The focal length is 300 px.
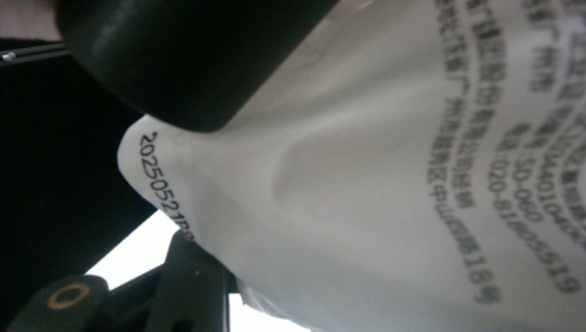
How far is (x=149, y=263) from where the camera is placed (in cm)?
35.8

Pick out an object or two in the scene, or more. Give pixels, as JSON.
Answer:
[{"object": "white pouch", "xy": [387, 208]}]

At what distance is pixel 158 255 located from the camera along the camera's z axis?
1.208ft

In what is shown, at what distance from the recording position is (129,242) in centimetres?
41.6
